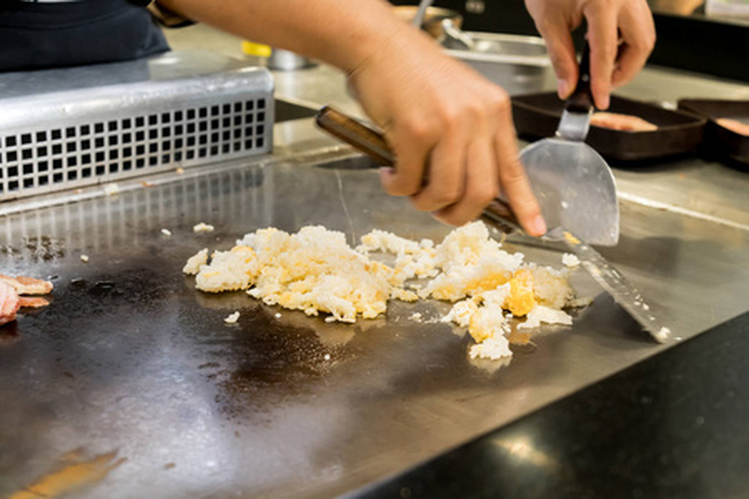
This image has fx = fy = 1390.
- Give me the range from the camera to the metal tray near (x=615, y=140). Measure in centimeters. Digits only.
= 157.6
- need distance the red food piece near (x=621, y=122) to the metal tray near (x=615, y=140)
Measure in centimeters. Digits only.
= 5.6
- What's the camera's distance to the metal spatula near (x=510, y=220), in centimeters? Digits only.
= 112.1
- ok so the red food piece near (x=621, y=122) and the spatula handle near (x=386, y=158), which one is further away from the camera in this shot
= red food piece
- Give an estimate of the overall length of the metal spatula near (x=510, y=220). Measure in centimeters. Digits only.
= 33.2
